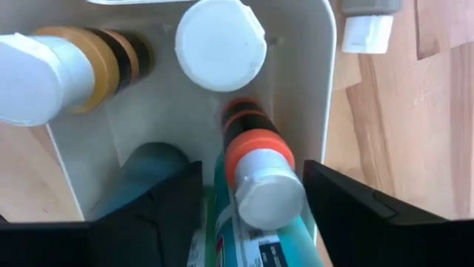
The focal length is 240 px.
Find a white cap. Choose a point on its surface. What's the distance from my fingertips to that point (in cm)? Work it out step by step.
Where the fingertips would meet: at (259, 172), depth ~ 10.9 cm
White cap: at (221, 44), depth ~ 7.1 cm
Ahead = object depth - fingertip depth = 7.1 - 10.9 = -3.8 cm
Right of the fingertips ~ -1.5 cm
Down from the fingertips ~ -4.4 cm
Distance = sqrt(ahead**2 + right**2 + down**2) = sqrt((-3.8)**2 + (-1.5)**2 + (-4.4)**2) = 6.0 cm
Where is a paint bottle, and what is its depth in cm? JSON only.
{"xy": [265, 185], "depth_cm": 9.2}
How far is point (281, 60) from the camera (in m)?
0.174
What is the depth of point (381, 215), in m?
0.060
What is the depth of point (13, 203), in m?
0.202
